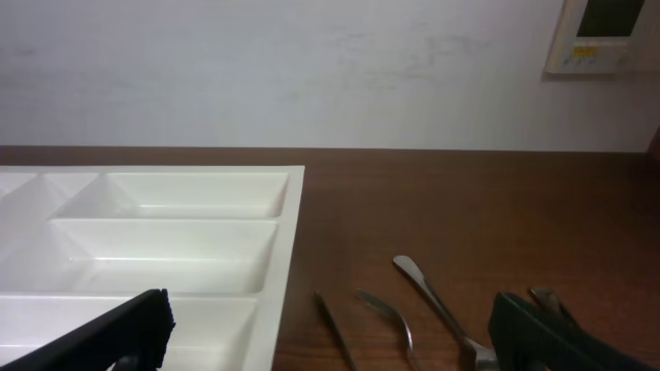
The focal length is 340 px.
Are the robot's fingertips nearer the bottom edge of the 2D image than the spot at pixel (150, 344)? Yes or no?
No
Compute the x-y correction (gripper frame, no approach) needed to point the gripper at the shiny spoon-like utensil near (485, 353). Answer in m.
0.123 meters to the right and 0.158 meters down
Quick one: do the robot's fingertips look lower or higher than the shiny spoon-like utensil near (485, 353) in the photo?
Higher
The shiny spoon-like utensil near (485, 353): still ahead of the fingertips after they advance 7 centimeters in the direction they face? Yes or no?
Yes
